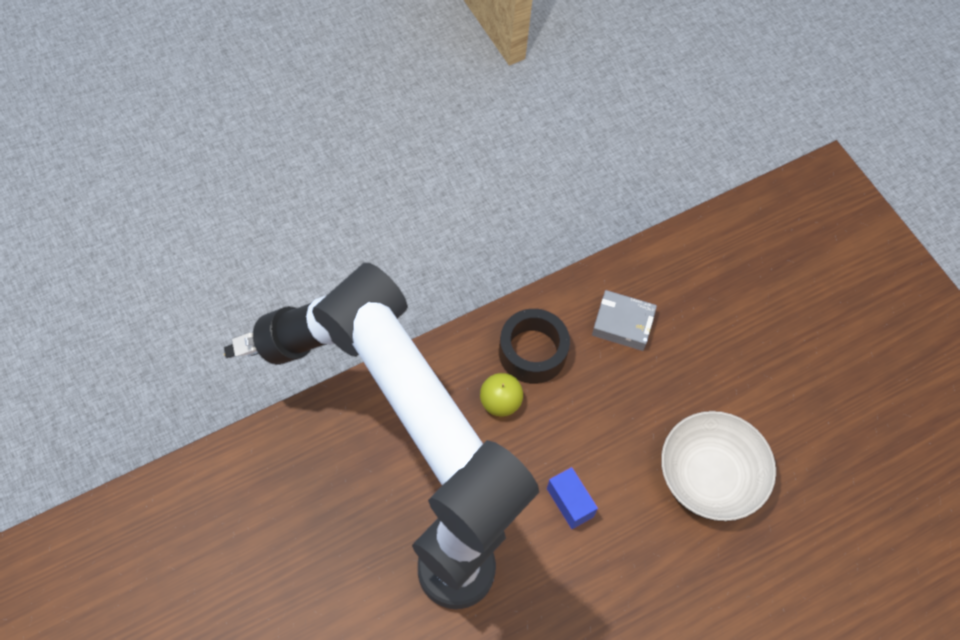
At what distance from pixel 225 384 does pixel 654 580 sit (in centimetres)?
140.2

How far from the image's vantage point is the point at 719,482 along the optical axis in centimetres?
170.5

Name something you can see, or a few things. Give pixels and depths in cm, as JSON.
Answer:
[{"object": "block", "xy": [571, 498], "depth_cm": 164.3}]

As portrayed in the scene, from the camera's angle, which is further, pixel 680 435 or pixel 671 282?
pixel 671 282

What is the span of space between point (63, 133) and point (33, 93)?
0.163 m

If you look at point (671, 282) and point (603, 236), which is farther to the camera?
point (603, 236)

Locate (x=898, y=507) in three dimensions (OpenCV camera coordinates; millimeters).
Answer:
(624, 280, 1703)

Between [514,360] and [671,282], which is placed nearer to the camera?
[514,360]

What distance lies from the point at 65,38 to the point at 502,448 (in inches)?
95.79

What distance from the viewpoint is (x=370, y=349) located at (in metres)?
1.396

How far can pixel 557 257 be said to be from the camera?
292.2cm

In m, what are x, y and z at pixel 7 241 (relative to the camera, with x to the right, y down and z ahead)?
(-1.189, -0.198, 2.874)

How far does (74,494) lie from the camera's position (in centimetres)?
258.8

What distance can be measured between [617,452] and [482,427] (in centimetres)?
20.7

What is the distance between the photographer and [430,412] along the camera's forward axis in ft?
4.300

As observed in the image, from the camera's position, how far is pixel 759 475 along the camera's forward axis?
169.4 cm

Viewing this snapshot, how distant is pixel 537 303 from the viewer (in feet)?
6.010

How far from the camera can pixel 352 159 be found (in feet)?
9.940
